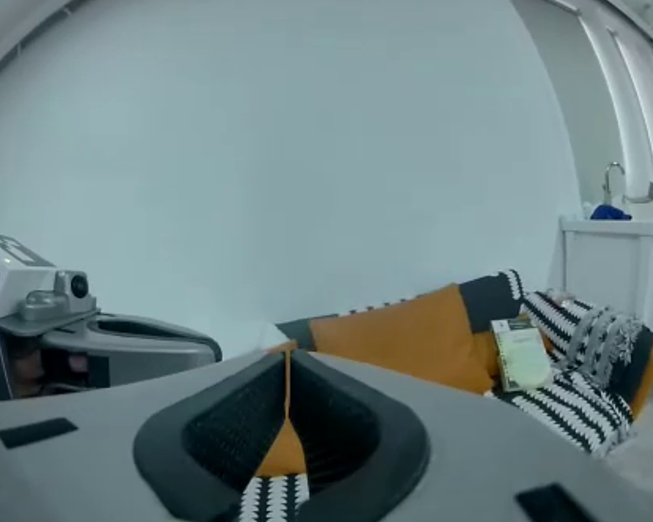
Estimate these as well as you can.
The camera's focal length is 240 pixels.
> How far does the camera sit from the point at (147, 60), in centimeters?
It's about 66.3 cm away.
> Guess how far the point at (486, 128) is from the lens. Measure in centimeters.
87.3 cm or so.
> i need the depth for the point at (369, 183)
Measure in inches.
Looks like 33.5 in.
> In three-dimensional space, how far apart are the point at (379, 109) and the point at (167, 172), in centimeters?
Just about 86.5 cm.
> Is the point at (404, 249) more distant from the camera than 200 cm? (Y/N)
N
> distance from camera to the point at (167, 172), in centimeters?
Around 75.6 cm.
